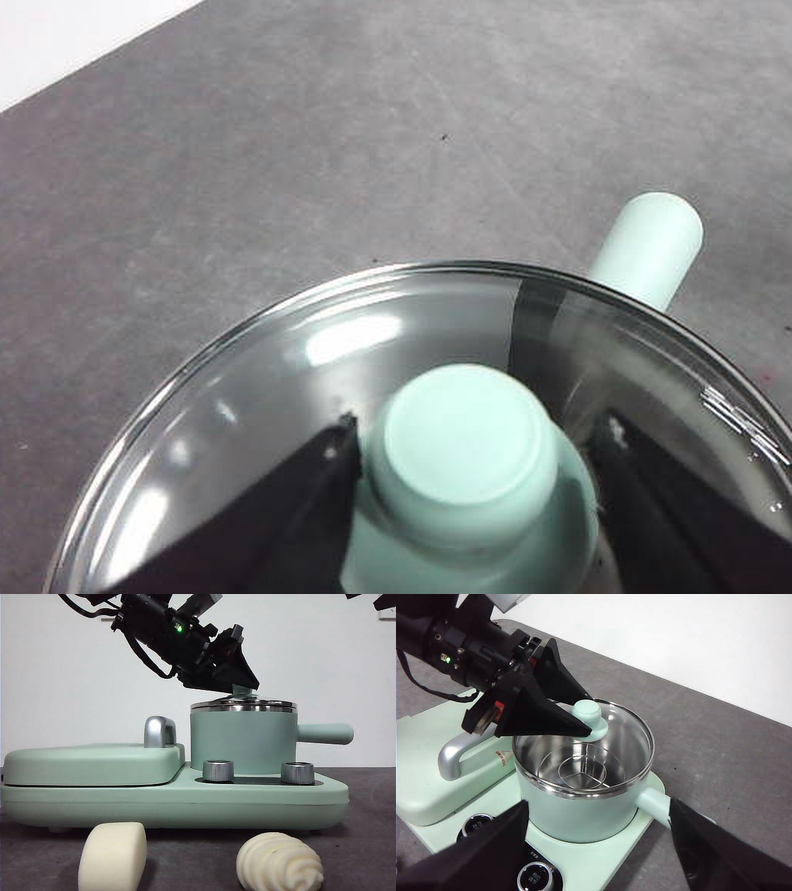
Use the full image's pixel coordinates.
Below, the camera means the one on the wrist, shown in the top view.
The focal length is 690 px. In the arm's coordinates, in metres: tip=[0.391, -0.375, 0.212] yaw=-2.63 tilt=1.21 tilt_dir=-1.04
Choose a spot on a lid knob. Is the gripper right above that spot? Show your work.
Lid knob: pixel (464, 438)
Going straight down, the gripper lands at: (484, 434)
Gap right in the picture ≈ -0.003 m
Gap up in the picture ≈ -0.007 m
Picture right, in the arm's axes = (cos(yaw), sin(yaw)) = (cos(-2.63), sin(-2.63)) = (-0.872, -0.490)
Picture up, in the arm's axes = (-sin(yaw), cos(yaw)) = (0.490, -0.872)
Move = gap right × picture right + gap up × picture up = -0.003 × (-0.872, -0.490) + (-0.007) × (0.490, -0.872) = (-0.001, 0.008) m
New position = tip + move = (0.391, -0.375) + (-0.001, 0.008) = (0.390, -0.367) m
Length of the move = √((-0.001)² + 0.008²) = 0.008 m
Lined up (within 0.02 m)? 0.008 < 0.02, so yes
